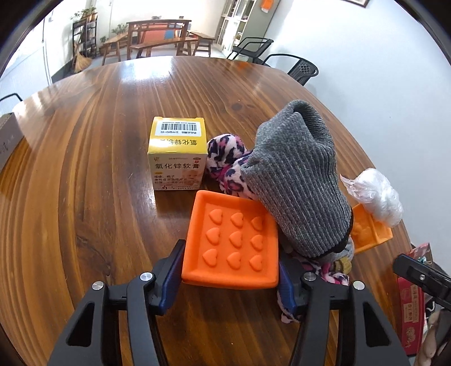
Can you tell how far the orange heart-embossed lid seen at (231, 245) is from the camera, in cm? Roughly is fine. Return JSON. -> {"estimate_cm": 9}
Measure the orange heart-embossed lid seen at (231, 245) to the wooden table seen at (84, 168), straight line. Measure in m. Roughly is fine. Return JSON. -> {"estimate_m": 0.18}
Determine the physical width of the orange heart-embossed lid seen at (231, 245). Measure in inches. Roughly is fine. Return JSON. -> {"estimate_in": 2}
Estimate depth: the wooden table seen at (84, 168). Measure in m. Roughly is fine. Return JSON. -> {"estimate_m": 0.15}
